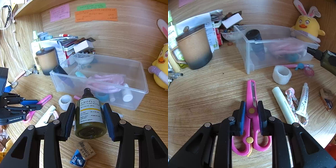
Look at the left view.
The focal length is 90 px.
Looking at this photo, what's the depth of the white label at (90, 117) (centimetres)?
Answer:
9.2
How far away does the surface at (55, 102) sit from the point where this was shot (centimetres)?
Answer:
25.0
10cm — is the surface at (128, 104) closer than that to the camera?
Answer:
No.
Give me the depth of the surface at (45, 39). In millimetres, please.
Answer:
446
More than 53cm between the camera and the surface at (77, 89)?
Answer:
No.
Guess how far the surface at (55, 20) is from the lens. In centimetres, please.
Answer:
39.4
